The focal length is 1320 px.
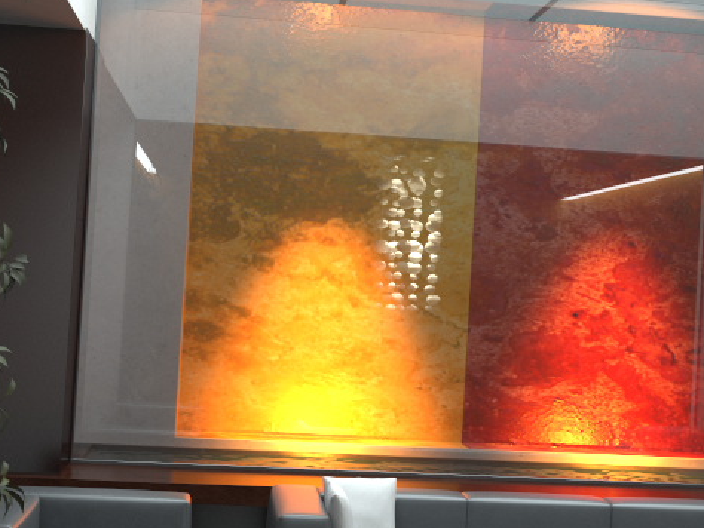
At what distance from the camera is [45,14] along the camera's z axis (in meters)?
6.76

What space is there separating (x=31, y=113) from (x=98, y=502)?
2208mm

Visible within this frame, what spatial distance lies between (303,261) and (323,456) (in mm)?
1141

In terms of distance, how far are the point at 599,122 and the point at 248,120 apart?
2099 millimetres

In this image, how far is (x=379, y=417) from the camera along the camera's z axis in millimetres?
7739

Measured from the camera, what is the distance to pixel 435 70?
25.6 feet

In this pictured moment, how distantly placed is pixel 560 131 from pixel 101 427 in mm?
3207

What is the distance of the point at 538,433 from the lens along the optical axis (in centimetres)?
783

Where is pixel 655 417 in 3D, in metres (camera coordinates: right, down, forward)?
(1.83, 0.93, 7.89)

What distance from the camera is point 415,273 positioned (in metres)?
7.77

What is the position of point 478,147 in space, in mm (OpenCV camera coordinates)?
(756, -694, 7812)

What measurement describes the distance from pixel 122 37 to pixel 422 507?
10.5 ft

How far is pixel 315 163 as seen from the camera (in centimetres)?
772

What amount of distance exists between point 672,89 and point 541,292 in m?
1.48

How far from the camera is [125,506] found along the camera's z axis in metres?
6.15

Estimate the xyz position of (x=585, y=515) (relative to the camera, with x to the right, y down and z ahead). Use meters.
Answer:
(1.20, 1.29, 6.73)

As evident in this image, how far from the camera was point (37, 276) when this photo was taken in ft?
23.3

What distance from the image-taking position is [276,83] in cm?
770
